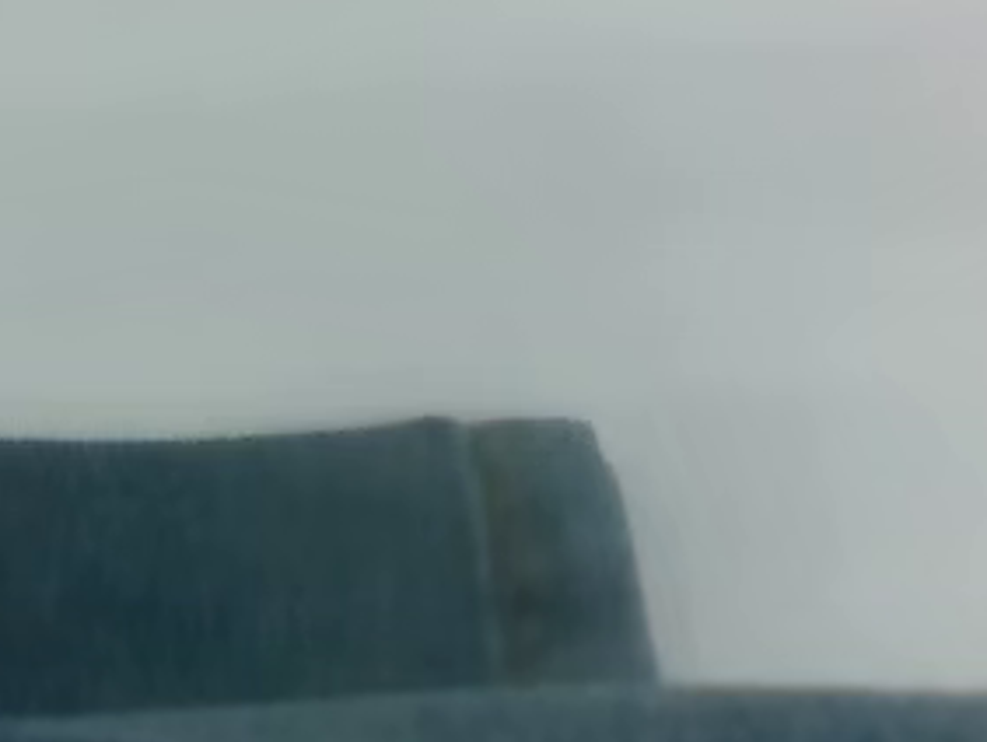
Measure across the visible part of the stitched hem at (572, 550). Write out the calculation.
Physical size ≈ 1.8 cm
Endpoints: (488, 564), (626, 542)
Size in pixels = √((626 − 488)² + (564 − 542)²) = 140 px
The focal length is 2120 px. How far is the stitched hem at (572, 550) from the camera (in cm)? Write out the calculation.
Distance = focal length × physical size / size in pixels = 2120 × 1.8 / 140 = 27.3 cm
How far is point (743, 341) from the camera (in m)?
0.283
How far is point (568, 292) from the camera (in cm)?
28.9
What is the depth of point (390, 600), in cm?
27.0
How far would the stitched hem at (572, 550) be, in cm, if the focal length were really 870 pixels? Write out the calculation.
Distance = focal length × physical size / size in pixels = 870 × 1.8 / 140 = 11.2 cm
